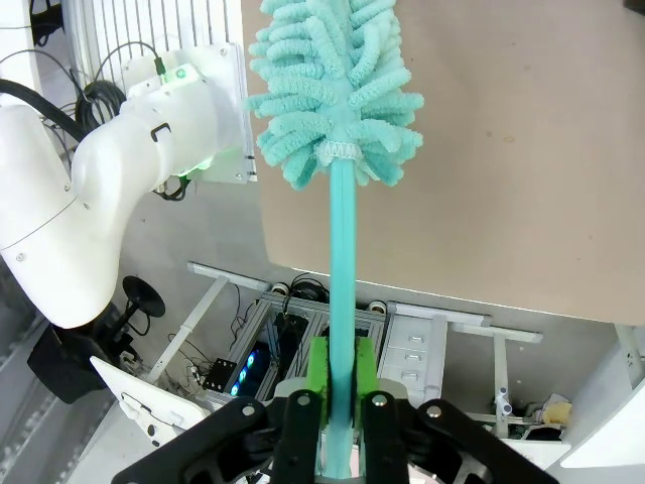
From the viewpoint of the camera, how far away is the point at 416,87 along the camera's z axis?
32.3 centimetres

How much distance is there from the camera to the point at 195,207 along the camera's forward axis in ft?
5.06

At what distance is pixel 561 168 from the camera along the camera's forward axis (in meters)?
0.31

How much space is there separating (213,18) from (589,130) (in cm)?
48.3

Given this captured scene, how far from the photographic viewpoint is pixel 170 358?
53.28 inches

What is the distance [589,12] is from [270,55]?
0.30 metres

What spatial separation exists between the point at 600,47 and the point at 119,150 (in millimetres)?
478

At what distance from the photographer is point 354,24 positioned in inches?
5.32

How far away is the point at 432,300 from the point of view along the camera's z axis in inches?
55.77

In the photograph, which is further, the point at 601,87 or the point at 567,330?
the point at 567,330

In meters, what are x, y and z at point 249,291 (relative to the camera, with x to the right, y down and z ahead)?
(-0.299, 0.181, 1.684)

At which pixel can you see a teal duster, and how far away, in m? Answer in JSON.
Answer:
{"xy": [328, 91], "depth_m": 0.127}

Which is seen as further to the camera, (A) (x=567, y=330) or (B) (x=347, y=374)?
(A) (x=567, y=330)

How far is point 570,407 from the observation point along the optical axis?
1.43 meters

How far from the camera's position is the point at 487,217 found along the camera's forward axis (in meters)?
0.38

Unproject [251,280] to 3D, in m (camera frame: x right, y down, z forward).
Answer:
(-0.283, 0.127, 1.647)

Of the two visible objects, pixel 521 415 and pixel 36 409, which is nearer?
pixel 521 415

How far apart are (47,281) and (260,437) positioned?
318 millimetres
